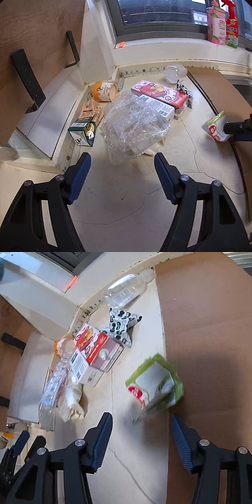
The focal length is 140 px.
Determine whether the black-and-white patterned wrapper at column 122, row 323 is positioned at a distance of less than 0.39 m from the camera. Yes.
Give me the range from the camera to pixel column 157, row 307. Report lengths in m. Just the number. 0.204
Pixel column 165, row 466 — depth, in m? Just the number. 0.114
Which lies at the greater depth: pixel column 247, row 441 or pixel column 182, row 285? pixel column 182, row 285
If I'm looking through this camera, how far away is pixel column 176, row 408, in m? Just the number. 0.124
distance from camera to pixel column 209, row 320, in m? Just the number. 0.129
